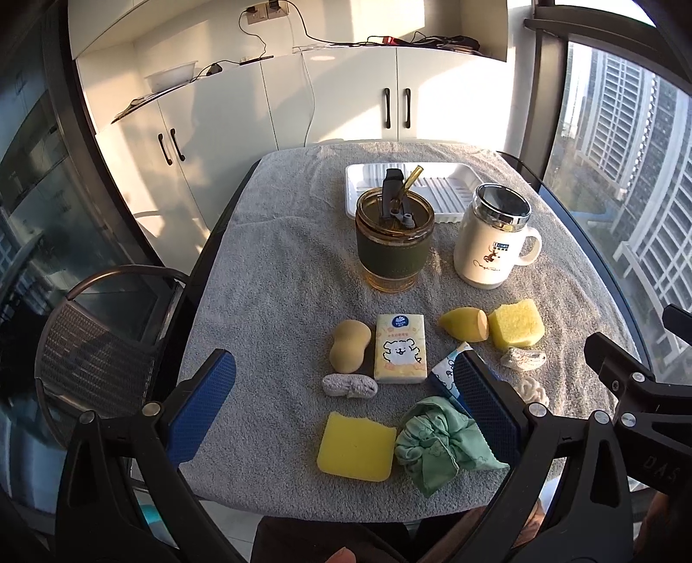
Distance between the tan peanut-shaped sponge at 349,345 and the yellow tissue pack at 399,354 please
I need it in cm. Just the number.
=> 5.1
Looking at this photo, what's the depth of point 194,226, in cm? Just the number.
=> 99.0
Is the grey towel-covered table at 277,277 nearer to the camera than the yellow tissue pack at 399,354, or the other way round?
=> yellow tissue pack
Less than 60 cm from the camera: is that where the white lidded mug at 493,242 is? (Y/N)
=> Y
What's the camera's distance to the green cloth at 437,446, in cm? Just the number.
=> 17.1
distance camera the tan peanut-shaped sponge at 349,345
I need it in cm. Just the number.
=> 26.1
